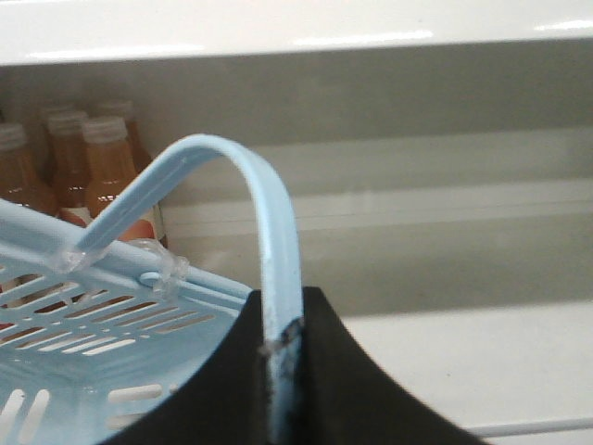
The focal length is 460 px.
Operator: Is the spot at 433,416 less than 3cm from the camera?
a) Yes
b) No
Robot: b
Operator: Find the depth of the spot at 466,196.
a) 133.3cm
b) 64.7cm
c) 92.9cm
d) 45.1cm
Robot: b
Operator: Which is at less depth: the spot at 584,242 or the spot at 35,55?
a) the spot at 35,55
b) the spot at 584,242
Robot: a
